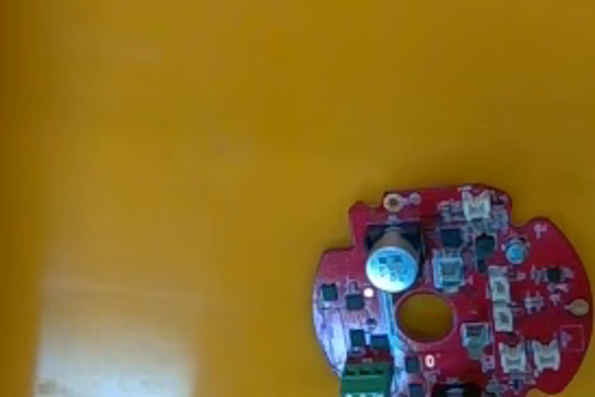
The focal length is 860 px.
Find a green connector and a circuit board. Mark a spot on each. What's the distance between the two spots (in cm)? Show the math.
Green connector: pixel (358, 380), depth: about 28.4 cm
Circuit board: pixel (515, 313), depth: about 27.7 cm
Difference across the image: about 5.6 cm
Depth difference = 28.4 - 27.7 = 0.7 cm
Distance = sqrt(difference across the image^2 + depth difference^2) = sqrt(5.6^2 + 0.7^2) = 5.6 cm
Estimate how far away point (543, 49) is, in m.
0.263
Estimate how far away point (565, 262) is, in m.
0.272
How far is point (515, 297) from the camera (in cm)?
27.5
